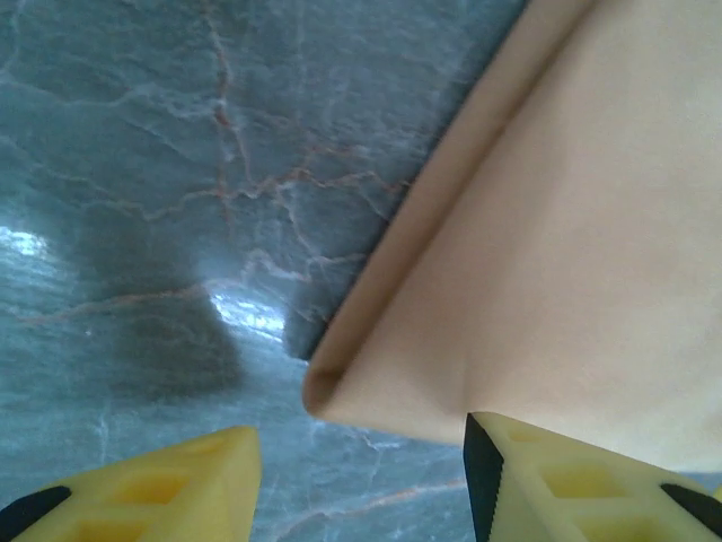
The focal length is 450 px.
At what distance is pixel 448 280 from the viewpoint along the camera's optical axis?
0.098 m

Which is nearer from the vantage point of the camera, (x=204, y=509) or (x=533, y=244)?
(x=204, y=509)

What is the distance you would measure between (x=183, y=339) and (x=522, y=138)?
7.9 cm

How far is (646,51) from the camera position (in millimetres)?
86

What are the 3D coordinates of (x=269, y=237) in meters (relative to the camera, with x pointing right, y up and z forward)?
(-0.016, 0.007, 0.085)

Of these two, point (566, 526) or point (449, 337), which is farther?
point (449, 337)

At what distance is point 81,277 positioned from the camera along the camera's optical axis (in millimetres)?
76

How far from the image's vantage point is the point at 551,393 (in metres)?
0.119

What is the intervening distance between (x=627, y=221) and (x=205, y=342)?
0.334 feet

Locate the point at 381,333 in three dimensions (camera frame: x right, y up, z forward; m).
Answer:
(0.006, -0.014, 0.099)

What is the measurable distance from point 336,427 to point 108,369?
6.0cm

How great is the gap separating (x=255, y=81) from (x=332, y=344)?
0.056 m

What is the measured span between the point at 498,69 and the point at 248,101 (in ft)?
0.152

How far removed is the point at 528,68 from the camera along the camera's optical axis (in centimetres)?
8.4

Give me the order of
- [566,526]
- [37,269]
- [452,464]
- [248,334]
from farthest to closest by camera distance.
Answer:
[452,464] > [248,334] > [37,269] > [566,526]

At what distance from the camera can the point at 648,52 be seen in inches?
3.38

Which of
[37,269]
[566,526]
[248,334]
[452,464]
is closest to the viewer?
[566,526]

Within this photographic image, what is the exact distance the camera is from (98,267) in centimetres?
7.7

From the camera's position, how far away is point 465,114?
0.085m

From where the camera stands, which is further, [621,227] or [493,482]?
[621,227]

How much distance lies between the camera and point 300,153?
0.078 m

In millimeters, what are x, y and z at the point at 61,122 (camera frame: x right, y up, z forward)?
(-43, 22, 64)

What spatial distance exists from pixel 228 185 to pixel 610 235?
0.089m
